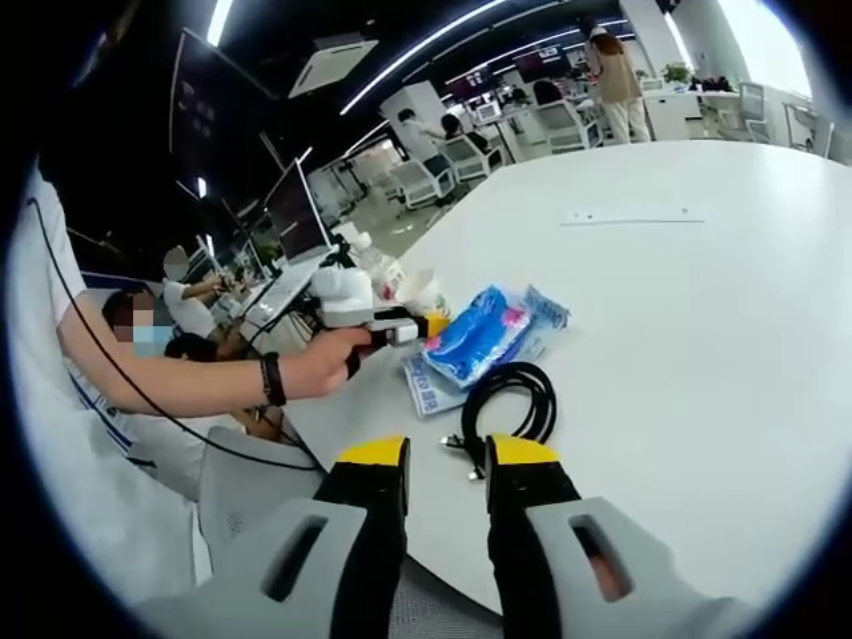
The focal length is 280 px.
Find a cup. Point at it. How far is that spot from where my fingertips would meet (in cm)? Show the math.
Where the fingertips would meet: at (463, 424), depth ≈ 12.8 cm
Cup: at (418, 293), depth ≈ 39.4 cm
Ahead = object depth - fingertip depth = 39.4 - 12.8 = 26.6 cm
Right of the fingertips ≈ -4.1 cm
Down from the fingertips ≈ -7.8 cm
Straight-line distance = √(ahead² + right² + down²) = √(26.6² + (-4.1)² + (-7.8)²) = 28.0 cm
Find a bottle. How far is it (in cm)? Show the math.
Pixel: (386, 272)
Opposite edges: (359, 234), (396, 292)
Size in pixels = √((396 - 359)² + (292 - 234)²) = 69 px
Physical size ≈ 10.9 cm
Distance = focal length · physical size / size in pixels = 280 · 10.9 / 69 = 44.2 cm
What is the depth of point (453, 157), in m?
2.76
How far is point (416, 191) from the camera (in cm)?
312.6
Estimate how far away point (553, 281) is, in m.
0.39
